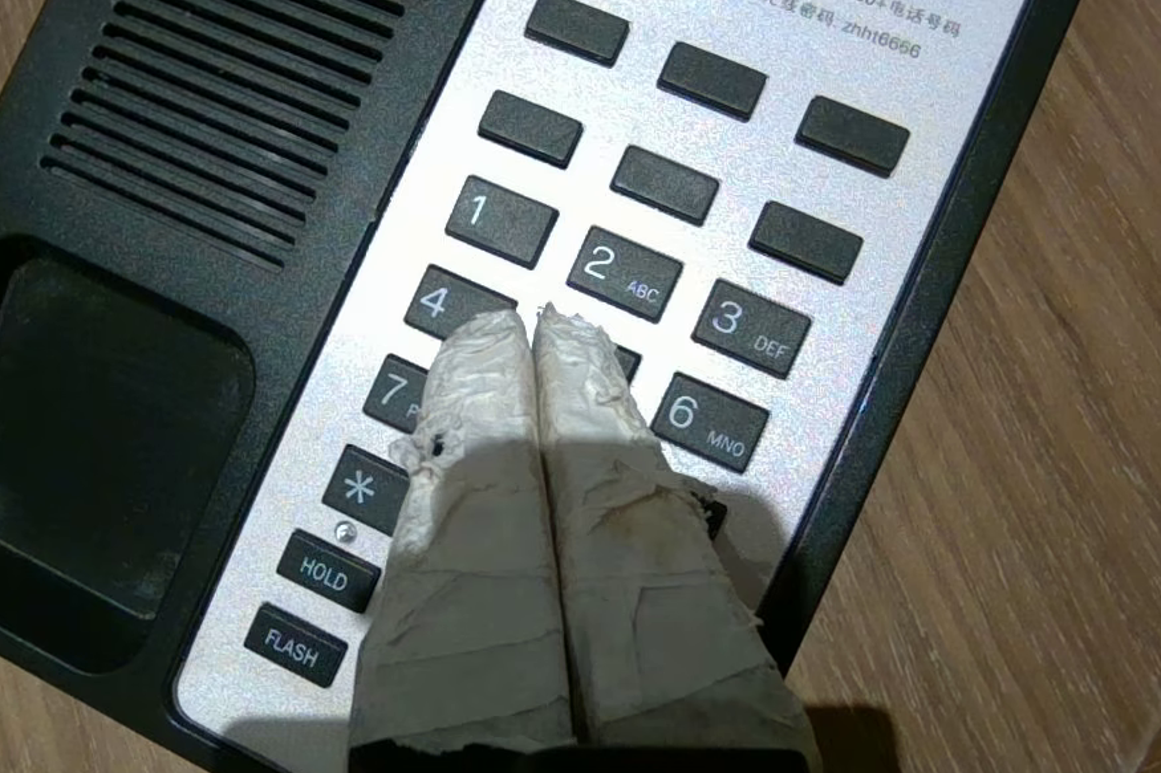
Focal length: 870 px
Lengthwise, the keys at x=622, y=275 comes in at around 0.014 m.
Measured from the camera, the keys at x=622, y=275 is 0.125 m away.
